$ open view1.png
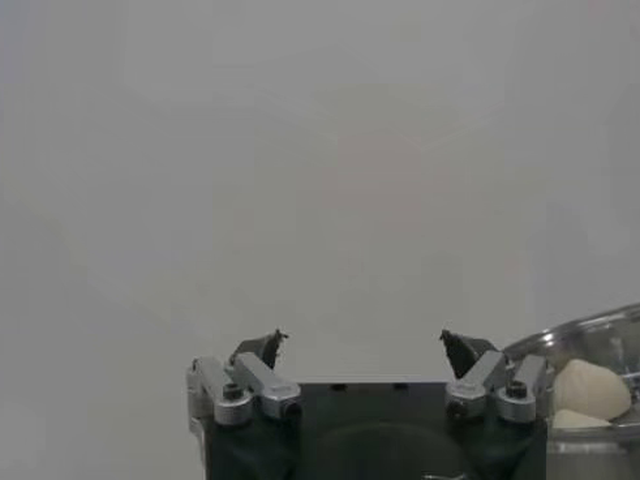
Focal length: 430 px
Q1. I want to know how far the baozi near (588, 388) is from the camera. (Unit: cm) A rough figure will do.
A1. 41 centimetres

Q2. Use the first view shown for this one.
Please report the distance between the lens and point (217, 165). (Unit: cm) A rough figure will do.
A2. 59 centimetres

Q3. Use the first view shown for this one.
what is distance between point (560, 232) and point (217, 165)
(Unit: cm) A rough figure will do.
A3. 52 centimetres

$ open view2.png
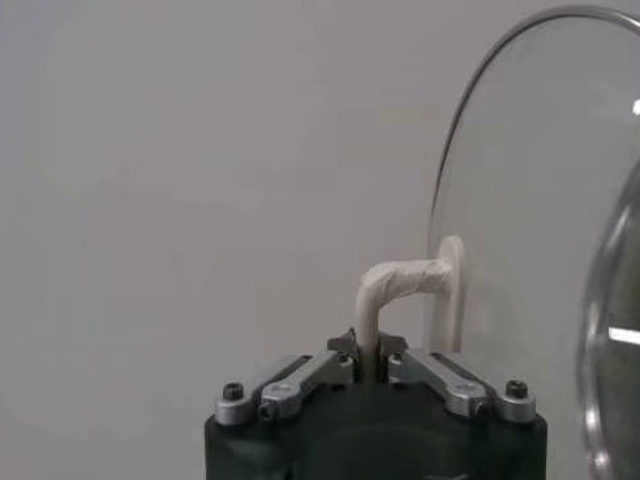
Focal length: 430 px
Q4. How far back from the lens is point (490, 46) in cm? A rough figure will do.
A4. 48 centimetres

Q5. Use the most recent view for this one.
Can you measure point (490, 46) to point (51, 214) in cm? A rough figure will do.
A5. 54 centimetres

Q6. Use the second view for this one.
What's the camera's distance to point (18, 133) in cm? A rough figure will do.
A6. 52 centimetres

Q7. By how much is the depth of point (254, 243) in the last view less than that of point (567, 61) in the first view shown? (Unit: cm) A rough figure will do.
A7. 18 centimetres

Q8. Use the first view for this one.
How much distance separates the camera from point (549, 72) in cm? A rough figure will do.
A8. 65 centimetres

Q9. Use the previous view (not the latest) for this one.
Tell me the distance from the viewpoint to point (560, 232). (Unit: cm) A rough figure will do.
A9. 64 centimetres

